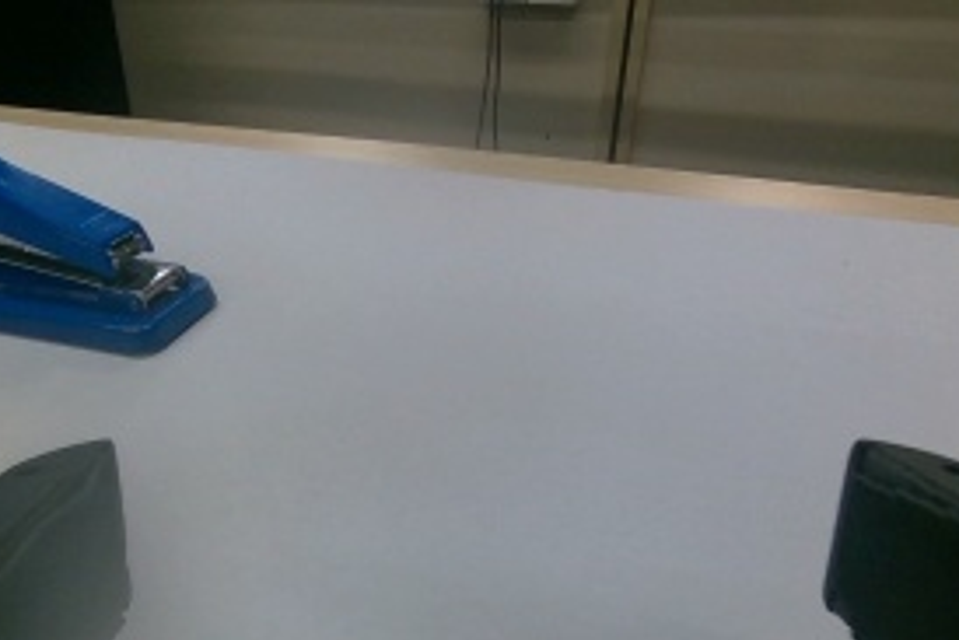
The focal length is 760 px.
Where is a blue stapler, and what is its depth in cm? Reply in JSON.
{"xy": [33, 267], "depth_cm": 29.0}
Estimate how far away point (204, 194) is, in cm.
40.7
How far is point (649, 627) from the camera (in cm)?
17.6
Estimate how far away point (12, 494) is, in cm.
7.7
